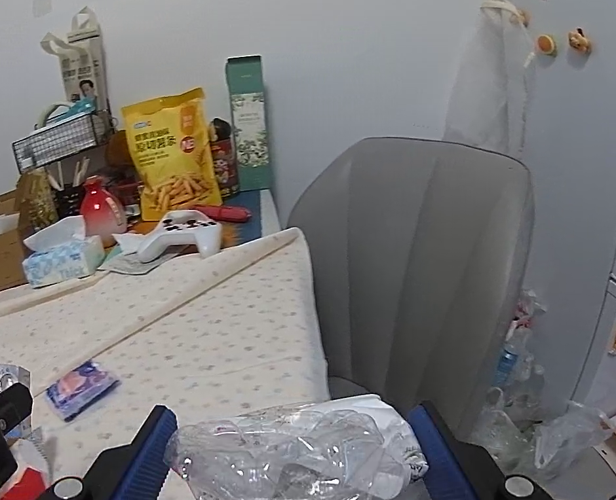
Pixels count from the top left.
Input: What's the z-distance of the spot at pixel (53,286) from the camera? Roughly is fine.
Output: approximately 56 cm
Input: Please give distance of the spot at pixel (148,249) from the spot at pixel (53,286). Roughly is fine.
Output: approximately 18 cm
Input: Quick one: depth of the spot at pixel (148,249)? Roughly is fine.
Output: approximately 65 cm
Input: Tell me the distance from the camera to the spot at pixel (189,238). Roughly is fine.
Output: approximately 65 cm
Input: What's the depth of the spot at pixel (92,4) in this frame? Roughly is fine.
Output: approximately 86 cm
